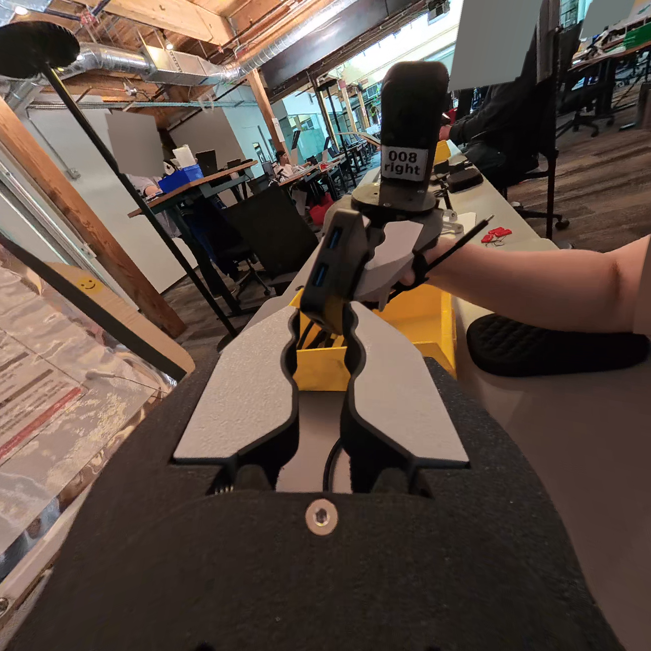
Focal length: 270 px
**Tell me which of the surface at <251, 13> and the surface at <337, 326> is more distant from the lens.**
the surface at <251, 13>

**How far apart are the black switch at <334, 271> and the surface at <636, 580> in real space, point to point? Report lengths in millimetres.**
306 millimeters

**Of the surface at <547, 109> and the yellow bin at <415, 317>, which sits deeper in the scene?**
the surface at <547, 109>

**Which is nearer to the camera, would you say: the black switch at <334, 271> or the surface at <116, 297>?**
the black switch at <334, 271>

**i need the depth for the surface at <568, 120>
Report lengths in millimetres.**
3807 millimeters

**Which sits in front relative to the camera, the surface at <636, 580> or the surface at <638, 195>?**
the surface at <636, 580>

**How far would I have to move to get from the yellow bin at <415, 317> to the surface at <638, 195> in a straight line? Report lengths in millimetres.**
2540 millimeters

